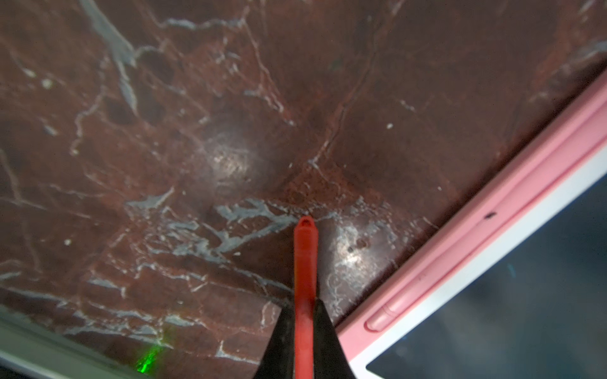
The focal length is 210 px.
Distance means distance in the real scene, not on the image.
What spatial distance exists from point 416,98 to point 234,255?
85 mm

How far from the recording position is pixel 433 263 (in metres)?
0.085

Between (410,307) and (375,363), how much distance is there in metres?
0.039

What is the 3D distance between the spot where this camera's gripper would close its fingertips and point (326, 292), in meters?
0.012

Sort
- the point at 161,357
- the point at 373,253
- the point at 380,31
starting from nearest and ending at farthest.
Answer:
the point at 380,31
the point at 373,253
the point at 161,357

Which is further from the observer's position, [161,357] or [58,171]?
[161,357]

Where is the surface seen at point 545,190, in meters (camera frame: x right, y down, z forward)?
(0.084, 0.000, 0.073)

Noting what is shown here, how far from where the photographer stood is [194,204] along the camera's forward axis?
8.0cm

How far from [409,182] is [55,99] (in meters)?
0.119

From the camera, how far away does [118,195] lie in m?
0.079

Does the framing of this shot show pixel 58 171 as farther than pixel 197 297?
No

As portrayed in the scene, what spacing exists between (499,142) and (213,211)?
103mm

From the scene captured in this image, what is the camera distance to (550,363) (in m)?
0.108

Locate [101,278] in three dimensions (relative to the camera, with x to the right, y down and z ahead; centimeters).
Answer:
(-8.8, 3.7, 9.3)

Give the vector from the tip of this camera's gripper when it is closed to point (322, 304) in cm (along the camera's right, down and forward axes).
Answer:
(0.8, -0.5, -0.5)

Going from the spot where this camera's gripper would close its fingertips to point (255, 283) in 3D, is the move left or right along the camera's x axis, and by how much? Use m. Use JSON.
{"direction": "left", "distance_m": 0.021}

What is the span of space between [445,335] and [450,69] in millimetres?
108

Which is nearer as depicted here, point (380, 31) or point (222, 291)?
point (380, 31)

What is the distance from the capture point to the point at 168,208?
0.080 meters

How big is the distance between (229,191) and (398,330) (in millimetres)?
96

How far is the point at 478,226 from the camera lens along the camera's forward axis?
3.11 inches

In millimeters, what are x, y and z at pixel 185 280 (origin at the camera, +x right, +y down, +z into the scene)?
(-52, 38, 93)

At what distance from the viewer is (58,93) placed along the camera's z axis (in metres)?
0.066

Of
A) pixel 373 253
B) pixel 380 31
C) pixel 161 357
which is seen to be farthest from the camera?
pixel 161 357

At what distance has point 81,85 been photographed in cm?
6.5

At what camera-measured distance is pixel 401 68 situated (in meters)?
0.063

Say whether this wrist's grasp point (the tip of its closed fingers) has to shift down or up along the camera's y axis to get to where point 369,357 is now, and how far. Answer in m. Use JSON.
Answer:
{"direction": "down", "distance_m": 0.029}
